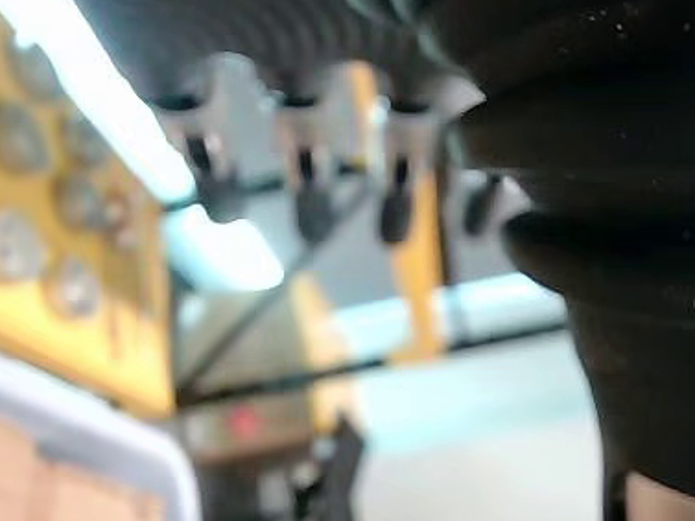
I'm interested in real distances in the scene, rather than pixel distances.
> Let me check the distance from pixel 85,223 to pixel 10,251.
roughly 17.4cm
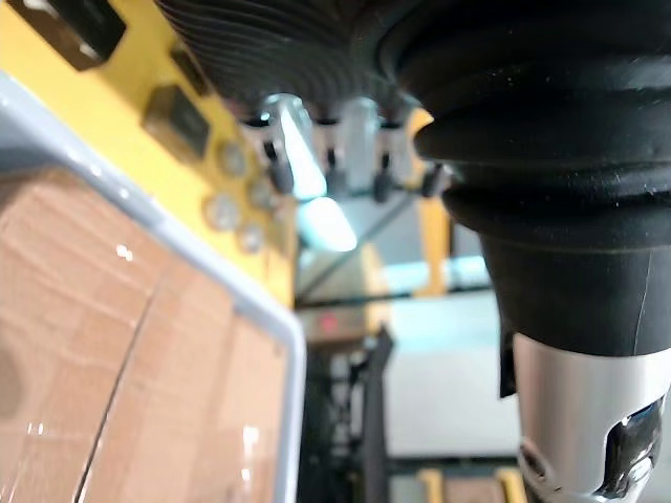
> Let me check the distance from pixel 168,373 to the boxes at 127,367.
roughly 3.1cm
